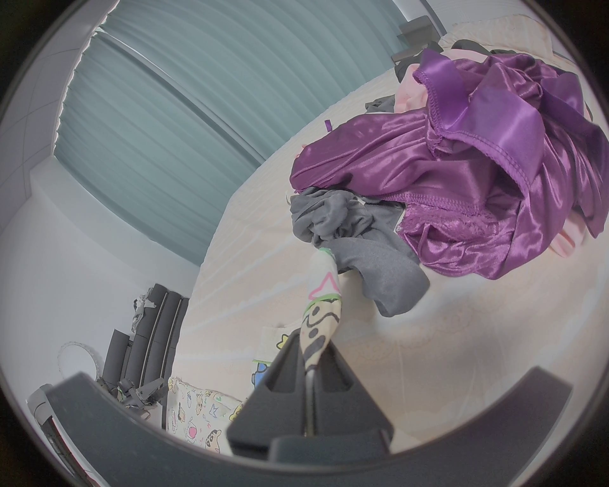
How far apart, point to point, are the point at (342, 185) and the point at (411, 239) (inches)? 4.1 inches.
Could you estimate how far the point at (342, 185) is from the camera (inches)? 7.1 inches.
farther from camera: the point at (245, 206) or the point at (411, 239)? The point at (245, 206).
Let me know the depth of the point at (305, 361). (in inches) 2.5 inches.
